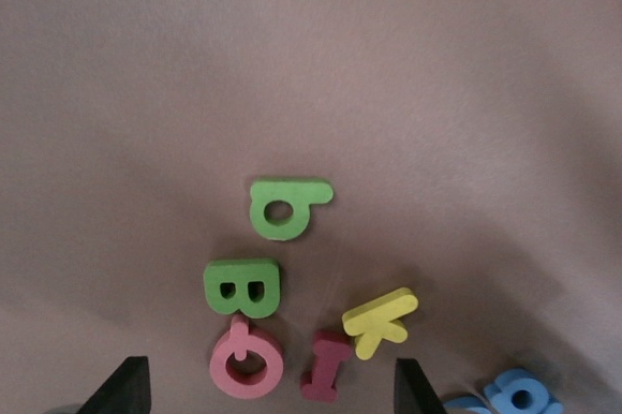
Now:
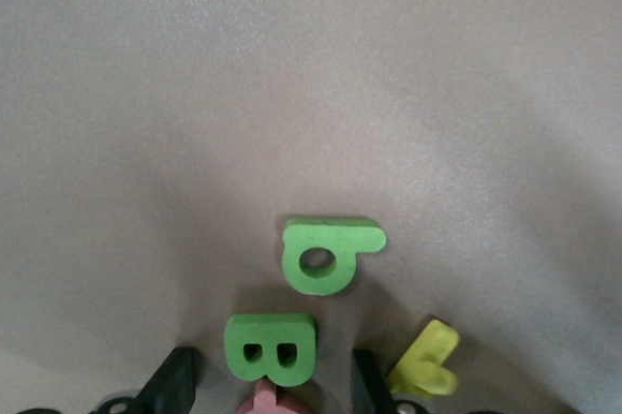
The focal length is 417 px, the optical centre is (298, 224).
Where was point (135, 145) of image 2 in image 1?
[127, 118]
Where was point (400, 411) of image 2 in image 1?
on the gripper
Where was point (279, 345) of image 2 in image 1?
[249, 283]
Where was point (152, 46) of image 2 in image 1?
[140, 37]
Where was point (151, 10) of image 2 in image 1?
[138, 7]
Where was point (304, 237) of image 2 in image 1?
[266, 192]
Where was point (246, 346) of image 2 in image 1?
[222, 285]
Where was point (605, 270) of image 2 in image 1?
[510, 217]
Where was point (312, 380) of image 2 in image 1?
[278, 312]
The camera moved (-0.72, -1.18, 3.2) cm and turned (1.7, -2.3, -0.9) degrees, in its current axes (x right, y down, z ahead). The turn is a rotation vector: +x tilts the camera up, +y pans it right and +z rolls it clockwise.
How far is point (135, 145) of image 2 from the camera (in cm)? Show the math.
Match in image 1: (127, 118)
Lens distortion: small
With the camera's turn undone = (127, 118) rotated by (-1.7, 2.3, 0.9) degrees = (149, 130)
Parallax in y = 130 - 145 = -15 px
Pixels from centre = 130 - 224 = -94 px
Depth = (focal length × move down - pixels from centre × move ahead) / parallax = (417 × (-1.18) - (-94) × 3.2) / (-15) = (-492.06 - (-300.8)) / (-15) = -191.26 / (-15) = 12.8 cm
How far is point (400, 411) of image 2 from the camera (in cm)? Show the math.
Match in image 1: it moves with the camera, so can't triangulate
Estimated depth ≈ 11.1 cm
